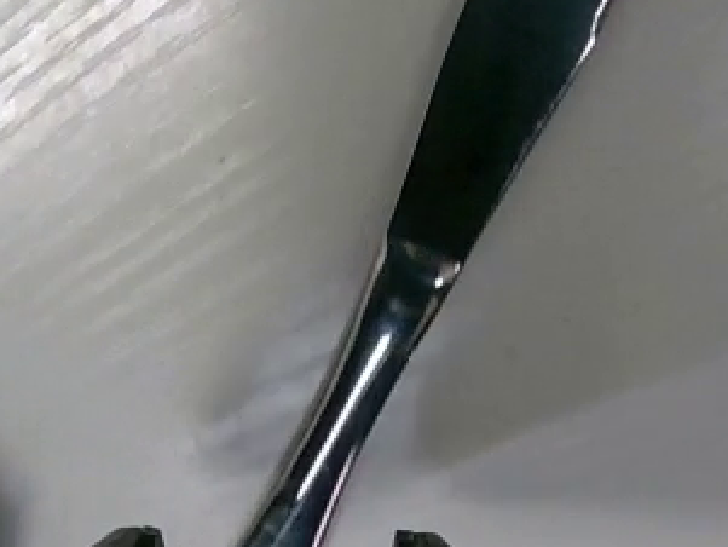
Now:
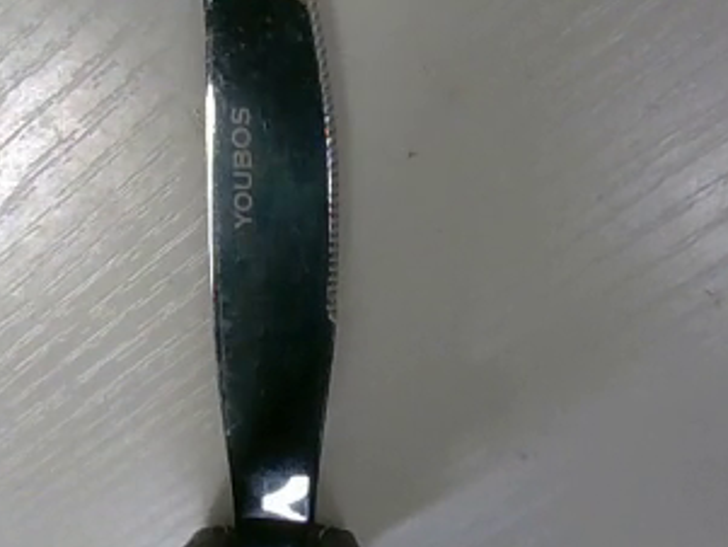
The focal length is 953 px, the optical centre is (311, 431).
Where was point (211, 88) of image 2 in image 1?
moved
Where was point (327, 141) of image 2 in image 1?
moved
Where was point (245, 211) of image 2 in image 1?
moved
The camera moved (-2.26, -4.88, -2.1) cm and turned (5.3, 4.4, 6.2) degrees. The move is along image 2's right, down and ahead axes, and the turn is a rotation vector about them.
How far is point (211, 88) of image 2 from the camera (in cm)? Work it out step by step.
Match in image 1: it moved, so can't triangulate
Depth by eye ≈ 10.8 cm
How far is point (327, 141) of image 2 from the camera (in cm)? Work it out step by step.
Match in image 1: it moved, so can't triangulate
Depth by eye ≈ 11.1 cm
